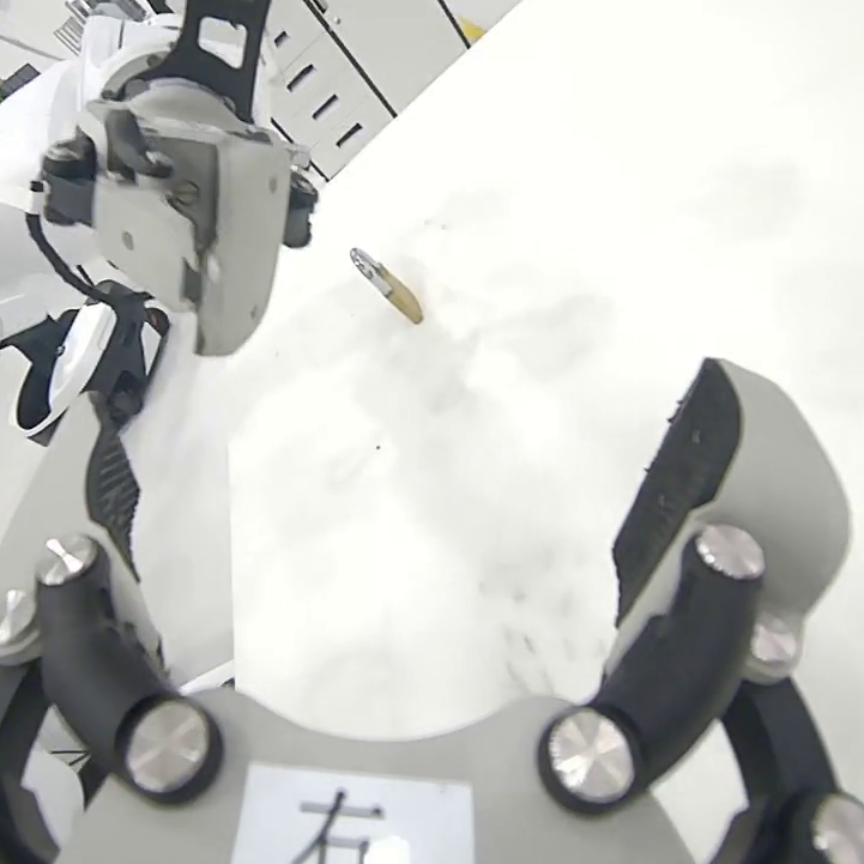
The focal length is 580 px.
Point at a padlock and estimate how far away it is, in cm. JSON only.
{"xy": [386, 282], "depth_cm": 39.6}
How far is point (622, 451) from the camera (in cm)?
25.4
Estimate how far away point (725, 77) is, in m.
0.328
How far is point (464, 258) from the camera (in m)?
0.404
